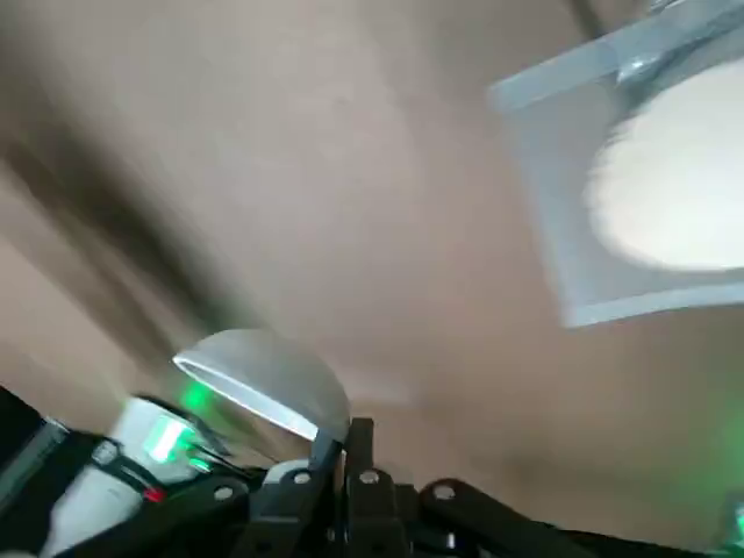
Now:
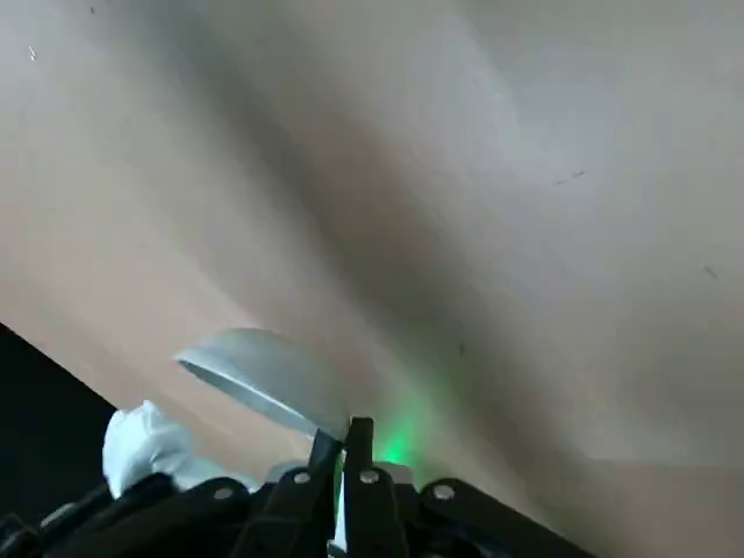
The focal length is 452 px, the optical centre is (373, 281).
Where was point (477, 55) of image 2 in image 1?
[195, 132]
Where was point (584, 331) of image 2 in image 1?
[296, 309]
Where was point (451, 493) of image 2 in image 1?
on the gripper
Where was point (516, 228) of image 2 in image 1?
[241, 238]
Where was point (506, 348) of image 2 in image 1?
[254, 316]
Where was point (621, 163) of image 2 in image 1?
[287, 210]
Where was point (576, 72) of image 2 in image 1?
[250, 155]
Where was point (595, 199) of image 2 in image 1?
[279, 228]
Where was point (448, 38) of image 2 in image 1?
[176, 118]
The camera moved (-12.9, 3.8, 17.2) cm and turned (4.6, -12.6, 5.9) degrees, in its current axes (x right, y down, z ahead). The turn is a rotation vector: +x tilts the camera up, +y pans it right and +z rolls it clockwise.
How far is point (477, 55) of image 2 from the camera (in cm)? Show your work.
Match in image 1: (195, 132)
Lens distortion: small
Without the rotation = (195, 132) rotated by (-4.6, 12.6, -5.9) degrees = (293, 192)
Disparity in x = 293 - 477 = -184 px
Pixels from centre = 293 - 373 = -80 px
Depth = (focal length · move right - pixels from centre · move ahead) / disparity = (452 · (-12.9) - (-80) · 17.2) / (-184) = (-5830.8 - (-1376)) / (-184) = -4454.8 / (-184) = 24.2 cm
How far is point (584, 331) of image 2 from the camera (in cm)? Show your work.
Match in image 1: (296, 309)
Lens distortion: small
Without the rotation = (296, 309) rotated by (-4.6, 12.6, -5.9) degrees = (401, 348)
Disparity in x = 401 - 584 = -183 px
Pixels from centre = 401 - 373 = 28 px
Depth = (focal length · move right - pixels from centre · move ahead) / disparity = (452 · (-12.9) - 28 · 17.2) / (-183) = (-5830.8 - 481.6) / (-183) = -6312.4 / (-183) = 34.5 cm
